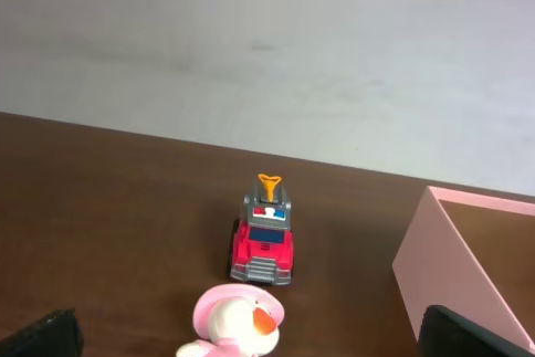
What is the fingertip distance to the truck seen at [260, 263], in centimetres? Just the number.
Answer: 22.6
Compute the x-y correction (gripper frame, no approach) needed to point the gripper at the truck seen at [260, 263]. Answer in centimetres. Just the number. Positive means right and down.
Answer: 0.7, 12.0
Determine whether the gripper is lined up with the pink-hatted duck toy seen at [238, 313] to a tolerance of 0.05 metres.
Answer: No
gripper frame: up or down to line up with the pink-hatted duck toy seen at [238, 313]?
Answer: down
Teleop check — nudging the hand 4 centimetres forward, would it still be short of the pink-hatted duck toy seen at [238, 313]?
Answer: Yes
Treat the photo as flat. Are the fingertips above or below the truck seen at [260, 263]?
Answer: Below
